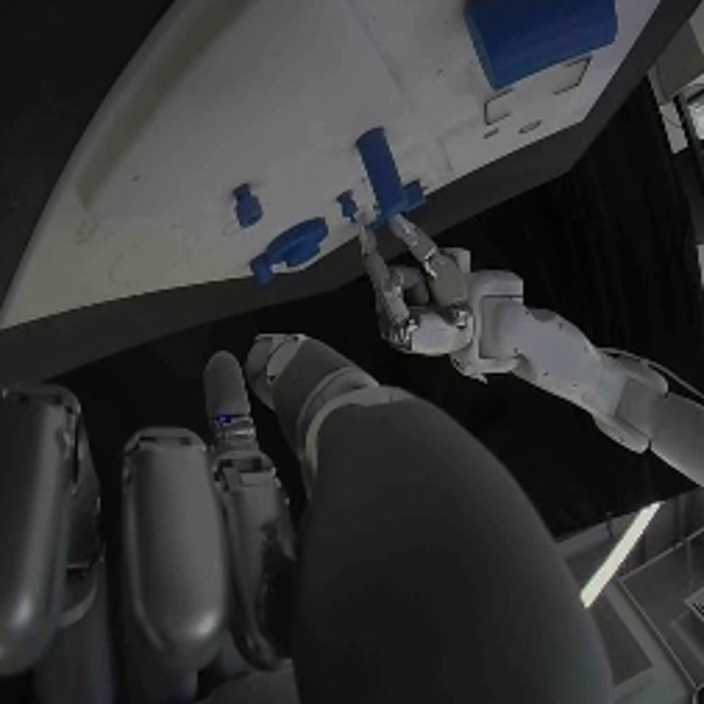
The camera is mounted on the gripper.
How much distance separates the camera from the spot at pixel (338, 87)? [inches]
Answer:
about 5.6 inches
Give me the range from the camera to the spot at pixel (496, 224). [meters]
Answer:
about 1.197 meters
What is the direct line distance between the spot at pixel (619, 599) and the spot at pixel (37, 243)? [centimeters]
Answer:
about 289.5 centimeters
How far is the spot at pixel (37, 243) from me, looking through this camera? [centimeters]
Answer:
about 13.3 centimeters
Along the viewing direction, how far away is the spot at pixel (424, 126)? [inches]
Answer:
about 9.7 inches
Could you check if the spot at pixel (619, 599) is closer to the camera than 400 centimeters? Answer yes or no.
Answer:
yes
